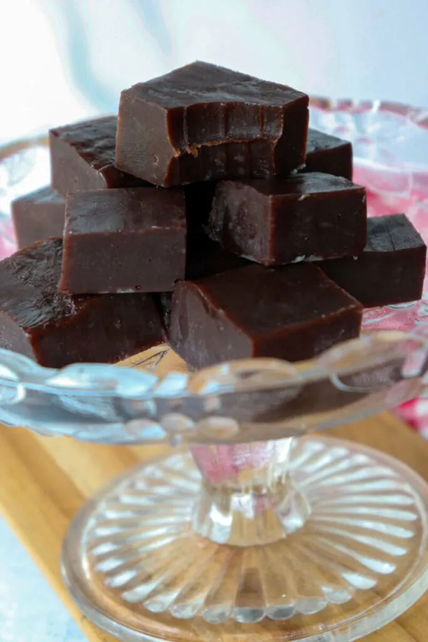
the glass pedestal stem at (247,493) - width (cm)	2.6
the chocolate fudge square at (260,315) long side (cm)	3.7
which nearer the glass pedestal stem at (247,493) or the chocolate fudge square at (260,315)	chocolate fudge square
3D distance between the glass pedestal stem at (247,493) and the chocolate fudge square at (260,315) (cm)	7.6
